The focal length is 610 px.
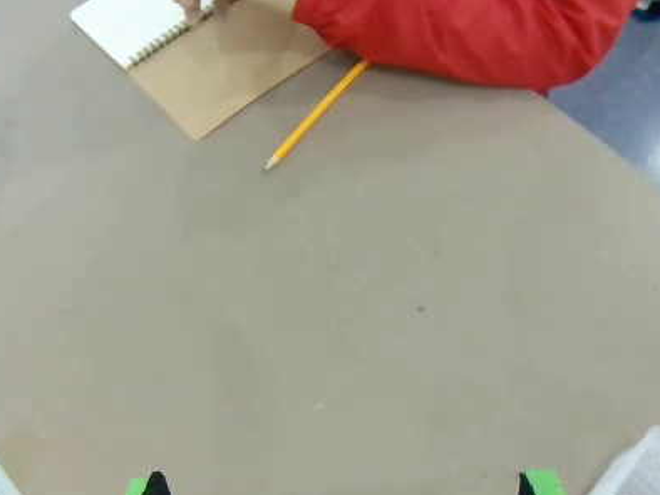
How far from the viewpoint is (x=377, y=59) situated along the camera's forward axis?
55.7 cm

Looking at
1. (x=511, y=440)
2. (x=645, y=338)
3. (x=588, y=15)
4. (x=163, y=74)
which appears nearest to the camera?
(x=511, y=440)

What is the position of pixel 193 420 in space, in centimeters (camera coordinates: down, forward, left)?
(13.3, 45.4, 10.8)

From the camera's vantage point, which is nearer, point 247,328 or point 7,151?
point 247,328

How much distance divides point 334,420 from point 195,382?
115 millimetres

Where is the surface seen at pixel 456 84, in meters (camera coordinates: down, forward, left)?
(-0.164, 0.584, -0.123)

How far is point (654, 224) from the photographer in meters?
0.510

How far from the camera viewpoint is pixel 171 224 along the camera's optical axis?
529 mm

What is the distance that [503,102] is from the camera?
0.573m

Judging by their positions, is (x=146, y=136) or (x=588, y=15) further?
(x=146, y=136)

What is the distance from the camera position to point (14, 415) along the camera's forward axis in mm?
460

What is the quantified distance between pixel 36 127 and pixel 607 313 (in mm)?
587

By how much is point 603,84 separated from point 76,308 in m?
1.698

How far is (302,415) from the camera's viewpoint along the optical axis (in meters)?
0.452

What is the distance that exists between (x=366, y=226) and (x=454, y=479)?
221mm

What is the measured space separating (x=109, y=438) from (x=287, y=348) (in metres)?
0.162

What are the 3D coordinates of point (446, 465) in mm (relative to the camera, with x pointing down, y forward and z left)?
(162, 429, -87)

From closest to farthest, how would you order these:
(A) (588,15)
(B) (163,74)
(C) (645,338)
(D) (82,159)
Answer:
1. (C) (645,338)
2. (A) (588,15)
3. (D) (82,159)
4. (B) (163,74)

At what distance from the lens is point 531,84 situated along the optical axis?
1.861 ft

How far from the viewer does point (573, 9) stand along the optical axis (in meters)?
0.511

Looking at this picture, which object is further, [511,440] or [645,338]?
[645,338]

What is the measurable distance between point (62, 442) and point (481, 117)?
475mm

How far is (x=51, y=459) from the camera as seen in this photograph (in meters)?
0.444
